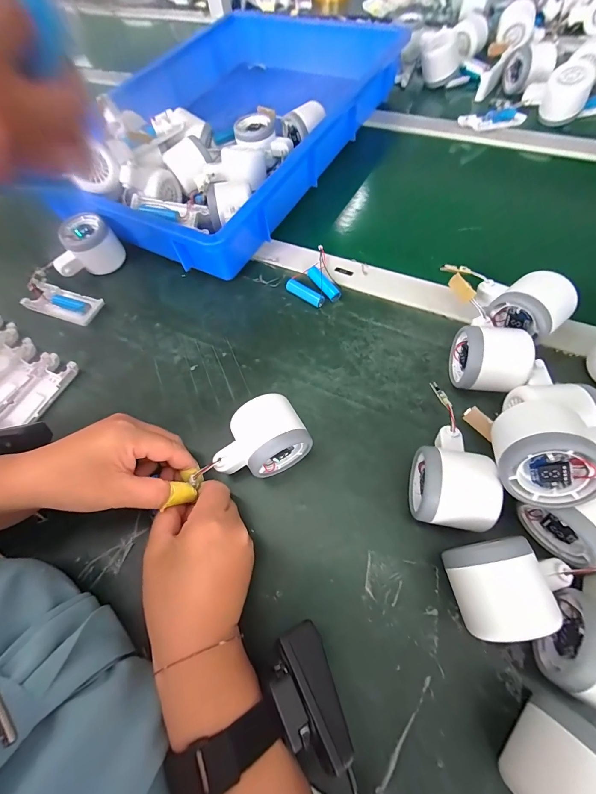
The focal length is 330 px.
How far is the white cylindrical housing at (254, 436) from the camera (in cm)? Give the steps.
Edges: (190, 482), (297, 414)
Real size ≈ 11.0 cm
Size in the image = √((297 − 190)² + (482 − 414)²) = 127 px
Distance from the camera = focal length × real size ÷ size in the image = 330 × 11.0 ÷ 127 = 28.6 cm
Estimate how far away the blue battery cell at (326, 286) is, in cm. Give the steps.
Edges: (309, 267), (338, 299)
Real size ≈ 5.1 cm
Size in the image = √((338 − 309)² + (299 − 267)²) = 43 px
Distance from the camera = focal length × real size ÷ size in the image = 330 × 5.1 ÷ 43 = 39.1 cm
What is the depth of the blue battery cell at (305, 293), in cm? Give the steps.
Edges: (286, 282), (323, 303)
Real size ≈ 5.1 cm
Size in the image = √((323 − 286)² + (303 − 282)²) = 43 px
Distance from the camera = focal length × real size ÷ size in the image = 330 × 5.1 ÷ 43 = 39.1 cm
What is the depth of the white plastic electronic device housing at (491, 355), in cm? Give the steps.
Edges: (449, 359), (535, 359)
Real size ≈ 8.1 cm
Size in the image = 535 − 449 = 86 px
Distance from the camera = focal length × real size ÷ size in the image = 330 × 8.1 ÷ 86 = 31.1 cm
